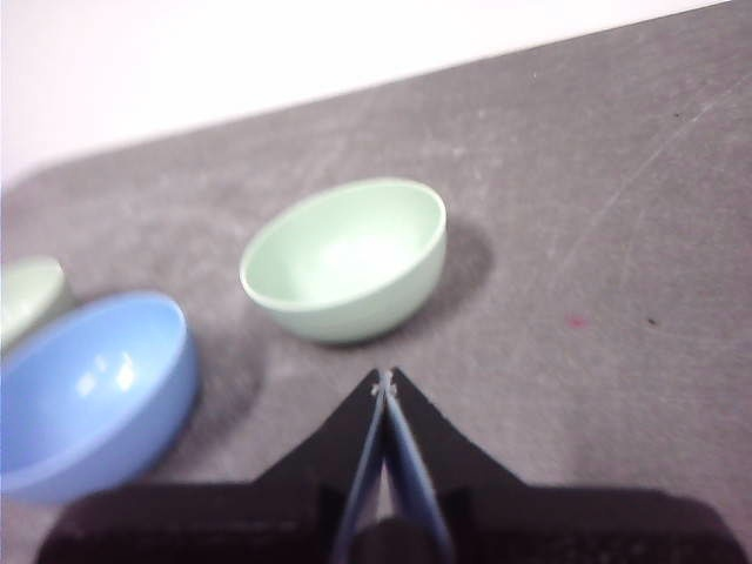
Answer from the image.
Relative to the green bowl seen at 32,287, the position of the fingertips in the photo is lower.
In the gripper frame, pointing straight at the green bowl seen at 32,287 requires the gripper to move down.
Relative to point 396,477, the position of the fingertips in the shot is higher.
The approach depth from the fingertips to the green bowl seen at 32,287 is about 30 cm.
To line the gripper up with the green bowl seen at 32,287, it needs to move 30 cm left.
